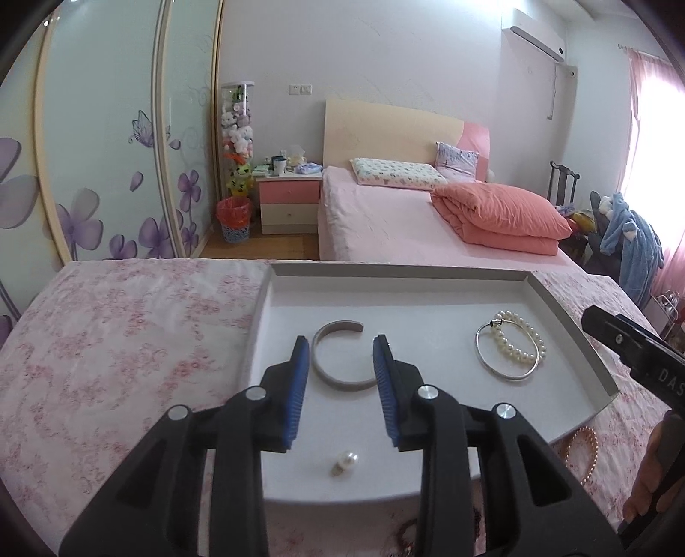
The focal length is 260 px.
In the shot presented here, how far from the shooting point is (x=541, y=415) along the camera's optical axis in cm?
15.4

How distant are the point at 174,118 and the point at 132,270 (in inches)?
53.19

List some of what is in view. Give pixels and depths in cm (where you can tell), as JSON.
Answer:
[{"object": "open silver cuff", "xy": [338, 360], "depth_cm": 20.4}, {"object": "shallow white tray", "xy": [569, 325]}, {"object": "floral bedspread", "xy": [128, 325], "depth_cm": 20.3}, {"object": "single pearl earring", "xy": [343, 462], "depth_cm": 12.9}, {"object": "pearl bracelet", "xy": [519, 338]}, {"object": "thin silver bangle", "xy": [509, 355]}]

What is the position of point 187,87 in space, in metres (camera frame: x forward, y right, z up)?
(1.086, -0.951, 1.187)

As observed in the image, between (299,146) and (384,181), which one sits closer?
(384,181)

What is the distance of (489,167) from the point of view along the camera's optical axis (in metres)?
2.092

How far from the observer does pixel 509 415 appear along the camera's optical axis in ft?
0.203

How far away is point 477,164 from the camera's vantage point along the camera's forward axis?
1962 millimetres

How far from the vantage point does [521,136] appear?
6.188ft

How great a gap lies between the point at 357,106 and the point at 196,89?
1188mm

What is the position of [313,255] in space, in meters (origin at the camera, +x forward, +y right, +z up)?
(1.736, -0.184, 0.164)

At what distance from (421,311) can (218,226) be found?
2.040 m

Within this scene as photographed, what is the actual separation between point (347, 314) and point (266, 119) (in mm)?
2032

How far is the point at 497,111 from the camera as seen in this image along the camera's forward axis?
175.1cm

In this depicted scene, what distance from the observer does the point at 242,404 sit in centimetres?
6.9

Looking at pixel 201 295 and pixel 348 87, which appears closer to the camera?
pixel 201 295

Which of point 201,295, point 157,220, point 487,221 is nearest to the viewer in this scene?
point 201,295

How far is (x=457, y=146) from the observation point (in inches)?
74.38
